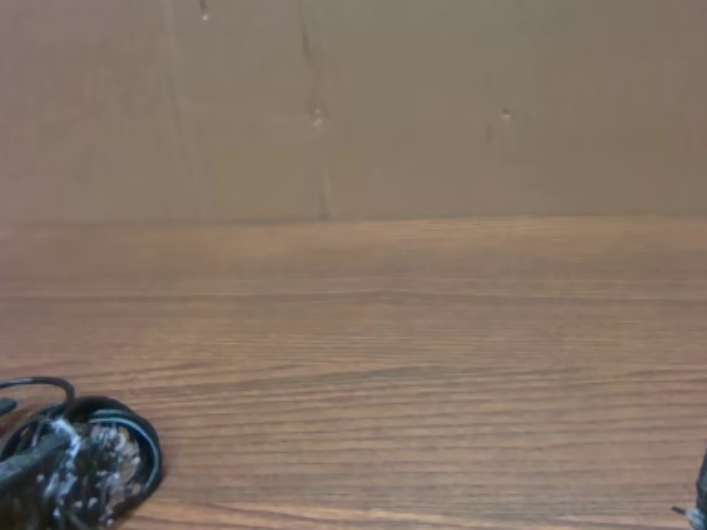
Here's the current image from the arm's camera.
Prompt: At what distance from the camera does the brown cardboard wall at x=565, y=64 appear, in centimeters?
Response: Depth: 53.9 cm.

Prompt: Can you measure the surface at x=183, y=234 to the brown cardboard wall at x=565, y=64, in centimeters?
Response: Somewhere around 43.8 cm.

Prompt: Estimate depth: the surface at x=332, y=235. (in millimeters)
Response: I'd say 623 mm.

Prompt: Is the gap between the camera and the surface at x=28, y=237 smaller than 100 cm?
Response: Yep.

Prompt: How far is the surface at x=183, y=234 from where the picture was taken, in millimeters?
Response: About 671 mm.

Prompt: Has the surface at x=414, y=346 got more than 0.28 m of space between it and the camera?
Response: Yep.

